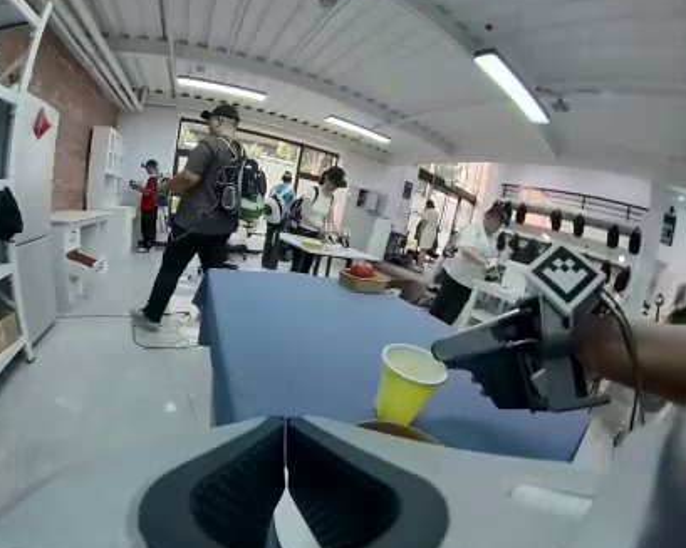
Query: Say the depth of the cup seen at 411,381. Use centimeters. Number only.
Result: 25
Query: Estimate how far the cup seen at 411,381 lies from pixel 119,166 in the physical scene. Use centimeters. Number only.
Result: 473
Query: i need the depth for pixel 71,339
Use centimeters. Number only.
Result: 105
Query: What's the straight distance from pixel 71,339 over to pixel 314,377 (centimeters)? Number only.
Result: 190
Query: What's the distance to pixel 93,156 from the camera position (centimeters)? Number only.
Result: 220
